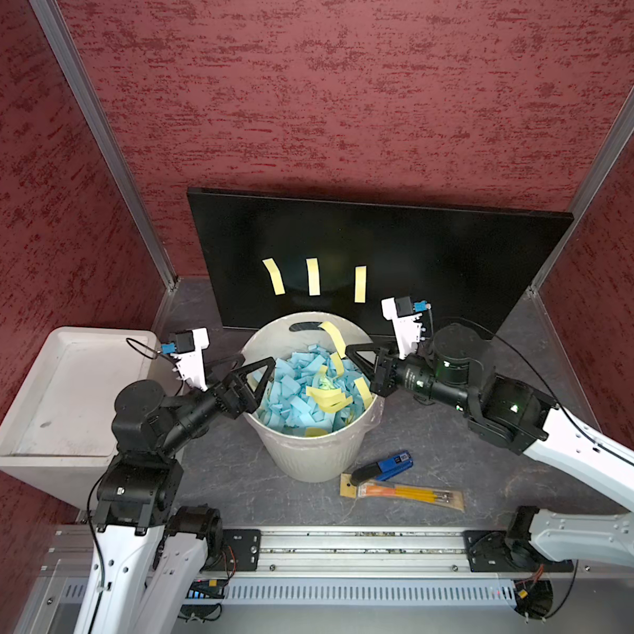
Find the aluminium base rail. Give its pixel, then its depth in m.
(406, 551), 0.767 m
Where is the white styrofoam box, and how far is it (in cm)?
(55, 438), 65.3 cm
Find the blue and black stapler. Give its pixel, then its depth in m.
(386, 468), 0.866 m
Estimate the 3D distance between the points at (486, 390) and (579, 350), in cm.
76.9
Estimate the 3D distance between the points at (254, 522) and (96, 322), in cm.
57.7
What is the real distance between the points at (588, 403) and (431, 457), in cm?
48.4
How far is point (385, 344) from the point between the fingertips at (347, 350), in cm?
7.9
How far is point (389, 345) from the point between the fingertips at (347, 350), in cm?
8.4
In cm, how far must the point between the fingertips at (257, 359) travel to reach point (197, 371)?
11.1
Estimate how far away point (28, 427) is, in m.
0.67
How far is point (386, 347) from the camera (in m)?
0.56
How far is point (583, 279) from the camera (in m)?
1.05
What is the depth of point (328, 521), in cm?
79.0
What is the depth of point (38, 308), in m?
0.72
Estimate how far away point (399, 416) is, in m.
0.94
